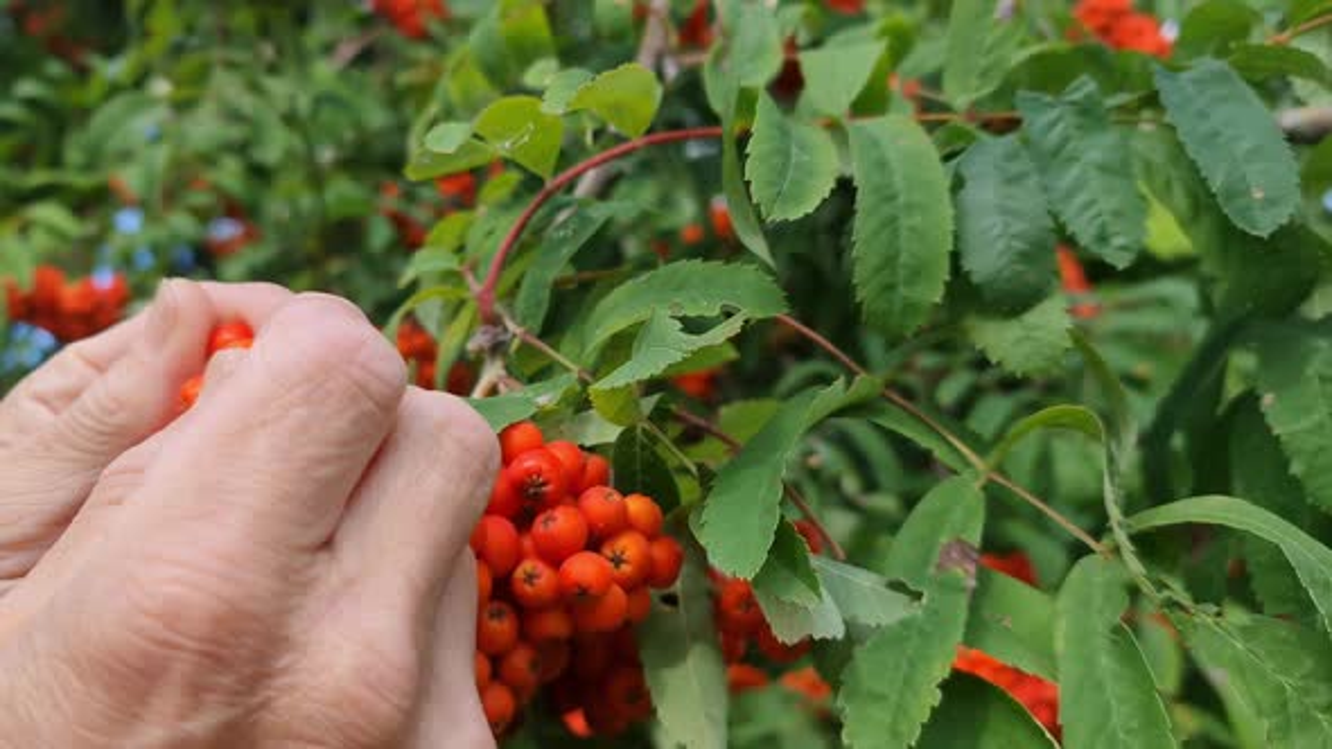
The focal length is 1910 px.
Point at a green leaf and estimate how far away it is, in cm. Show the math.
Position in the image: (899, 222)
Opposite edges: (892, 116), (904, 332)
Apparent span = √((904 − 892)² + (332 − 116)²) = 216 px
True span ≈ 3.9 cm
Distance = focal length × true span / apparent span = 1910 × 3.9 / 216 = 34.5 cm
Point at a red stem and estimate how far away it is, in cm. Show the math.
Position in the image: (556, 190)
Opposite edges: (477, 292), (714, 125)
Apparent span = √((714 − 477)² + (292 − 125)²) = 290 px
True span ≈ 5.6 cm
Distance = focal length × true span / apparent span = 1910 × 5.6 / 290 = 36.9 cm
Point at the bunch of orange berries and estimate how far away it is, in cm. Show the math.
Position in the image: (565, 585)
Opposite edges: (558, 443), (574, 732)
Apparent span = √((574 − 558)² + (732 − 443)²) = 289 px
True span ≈ 5.0 cm
Distance = focal length × true span / apparent span = 1910 × 5.0 / 289 = 33.0 cm
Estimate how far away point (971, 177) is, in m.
0.359
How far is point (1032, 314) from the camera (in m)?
0.353
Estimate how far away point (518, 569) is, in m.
0.325
